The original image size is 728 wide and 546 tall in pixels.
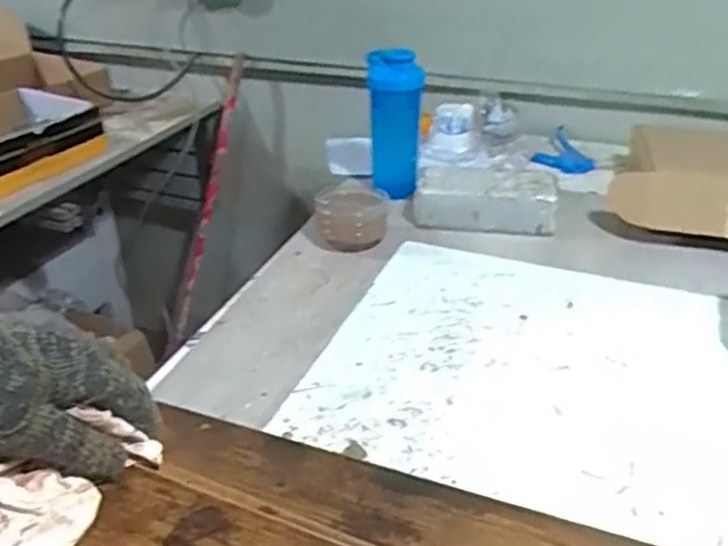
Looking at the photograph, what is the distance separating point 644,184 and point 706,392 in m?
0.377

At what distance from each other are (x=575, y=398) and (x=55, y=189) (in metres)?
1.057

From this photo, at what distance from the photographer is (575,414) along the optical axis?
0.725 metres

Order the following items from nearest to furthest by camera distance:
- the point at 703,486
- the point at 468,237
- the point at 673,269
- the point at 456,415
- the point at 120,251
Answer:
the point at 703,486, the point at 456,415, the point at 673,269, the point at 468,237, the point at 120,251

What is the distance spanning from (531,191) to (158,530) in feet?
2.697

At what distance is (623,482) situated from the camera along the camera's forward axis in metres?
0.648

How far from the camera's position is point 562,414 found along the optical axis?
723 mm

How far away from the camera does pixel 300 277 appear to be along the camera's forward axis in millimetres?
985

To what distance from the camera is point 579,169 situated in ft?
4.199

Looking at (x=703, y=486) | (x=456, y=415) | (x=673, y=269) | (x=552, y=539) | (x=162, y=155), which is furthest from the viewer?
(x=162, y=155)

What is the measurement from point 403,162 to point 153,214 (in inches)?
40.45

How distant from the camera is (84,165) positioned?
142.7 cm

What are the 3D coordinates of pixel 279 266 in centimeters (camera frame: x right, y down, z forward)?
(-11.9, -1.0, 101.5)

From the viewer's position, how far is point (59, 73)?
1881 millimetres

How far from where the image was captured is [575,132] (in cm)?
140.3

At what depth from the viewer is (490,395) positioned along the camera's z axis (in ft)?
2.455

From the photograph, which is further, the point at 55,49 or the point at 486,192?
the point at 55,49

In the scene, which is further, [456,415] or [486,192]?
[486,192]

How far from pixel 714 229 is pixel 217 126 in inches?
43.89

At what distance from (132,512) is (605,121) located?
124.1 cm

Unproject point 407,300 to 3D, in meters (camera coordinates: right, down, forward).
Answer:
(0.054, 0.035, 0.905)

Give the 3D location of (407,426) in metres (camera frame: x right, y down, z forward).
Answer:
(0.042, 0.150, 0.709)
